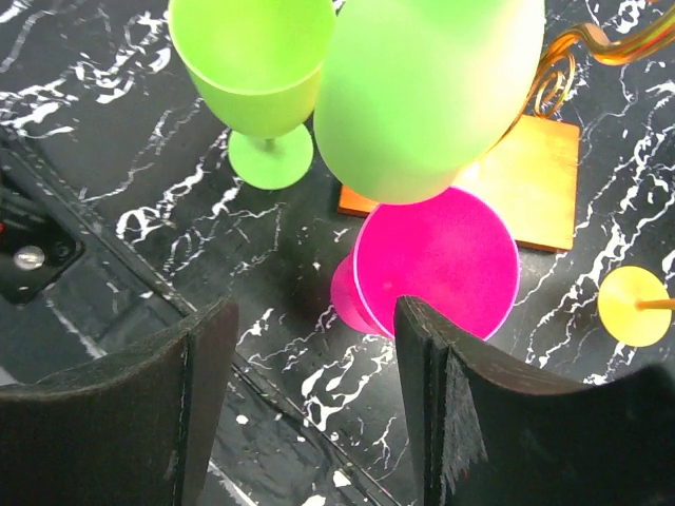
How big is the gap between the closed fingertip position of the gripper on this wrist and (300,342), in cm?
20.4

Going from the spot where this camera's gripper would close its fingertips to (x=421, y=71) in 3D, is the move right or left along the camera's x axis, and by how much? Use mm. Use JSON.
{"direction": "right", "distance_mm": 32}

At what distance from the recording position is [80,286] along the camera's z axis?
1.096 ft

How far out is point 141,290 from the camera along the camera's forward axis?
0.339m

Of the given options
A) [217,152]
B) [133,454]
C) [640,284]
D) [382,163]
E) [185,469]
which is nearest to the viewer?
[133,454]

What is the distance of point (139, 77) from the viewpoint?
36.3 centimetres

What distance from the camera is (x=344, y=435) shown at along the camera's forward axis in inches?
13.31

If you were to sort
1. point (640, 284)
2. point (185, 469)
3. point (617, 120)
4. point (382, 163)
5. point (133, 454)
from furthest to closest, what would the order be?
point (617, 120) → point (640, 284) → point (382, 163) → point (185, 469) → point (133, 454)

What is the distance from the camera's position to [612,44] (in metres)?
0.188

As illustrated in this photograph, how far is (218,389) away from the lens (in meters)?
0.121

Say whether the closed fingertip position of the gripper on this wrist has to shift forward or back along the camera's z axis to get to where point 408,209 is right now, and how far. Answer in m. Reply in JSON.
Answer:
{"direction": "forward", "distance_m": 0.074}

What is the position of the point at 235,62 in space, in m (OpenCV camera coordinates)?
(-0.067, -0.127, 0.269)

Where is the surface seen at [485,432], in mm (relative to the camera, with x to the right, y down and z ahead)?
(24, 28, 66)

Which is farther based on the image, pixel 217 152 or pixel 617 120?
pixel 617 120

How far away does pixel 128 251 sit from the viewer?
34.1 centimetres

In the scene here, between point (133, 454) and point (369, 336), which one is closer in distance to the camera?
point (133, 454)

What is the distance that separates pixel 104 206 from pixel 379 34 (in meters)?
0.303

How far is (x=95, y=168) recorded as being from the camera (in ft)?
1.140

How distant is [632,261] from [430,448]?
0.391m

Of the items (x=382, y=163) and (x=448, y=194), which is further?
(x=448, y=194)

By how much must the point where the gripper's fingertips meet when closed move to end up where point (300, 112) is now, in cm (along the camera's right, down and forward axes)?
(-1.4, -9.9, 8.7)

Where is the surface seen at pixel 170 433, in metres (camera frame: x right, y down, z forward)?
(-0.034, 0.036, 0.084)

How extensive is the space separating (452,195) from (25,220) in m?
0.334

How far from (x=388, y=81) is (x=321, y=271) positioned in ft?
0.783

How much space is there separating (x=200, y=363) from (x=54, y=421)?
0.184 feet

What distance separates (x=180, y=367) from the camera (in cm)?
9.0

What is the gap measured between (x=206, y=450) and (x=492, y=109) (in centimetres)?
13.1
